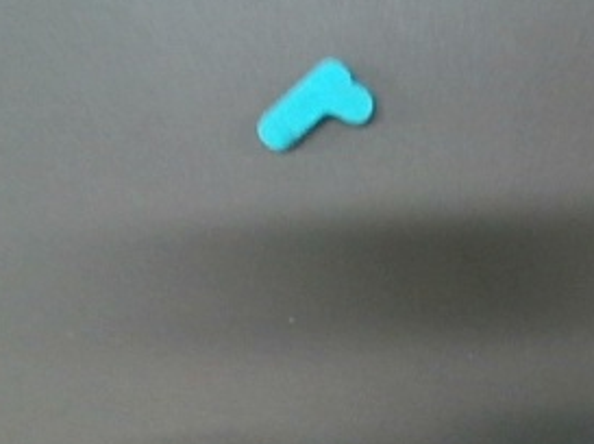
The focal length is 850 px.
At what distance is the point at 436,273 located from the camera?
0.662 feet

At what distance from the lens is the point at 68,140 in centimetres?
20.2

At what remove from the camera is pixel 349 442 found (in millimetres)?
211

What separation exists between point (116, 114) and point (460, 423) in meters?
0.112

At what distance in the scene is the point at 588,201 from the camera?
19.6 centimetres

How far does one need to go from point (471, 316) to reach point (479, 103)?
0.052m

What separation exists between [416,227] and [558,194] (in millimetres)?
34

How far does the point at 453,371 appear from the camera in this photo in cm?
20.6

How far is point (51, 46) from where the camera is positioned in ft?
0.651

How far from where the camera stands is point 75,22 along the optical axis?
0.197 meters

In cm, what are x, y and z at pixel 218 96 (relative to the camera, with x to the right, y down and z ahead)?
(-1.8, -2.9, 19.8)

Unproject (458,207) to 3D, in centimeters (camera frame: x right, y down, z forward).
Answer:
(3.8, -0.3, 19.8)

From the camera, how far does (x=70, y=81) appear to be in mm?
200

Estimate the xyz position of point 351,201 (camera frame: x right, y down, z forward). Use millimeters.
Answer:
(13, -5, 200)

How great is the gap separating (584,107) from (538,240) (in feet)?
0.109

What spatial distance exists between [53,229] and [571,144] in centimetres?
12.4

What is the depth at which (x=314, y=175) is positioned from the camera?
0.654 ft
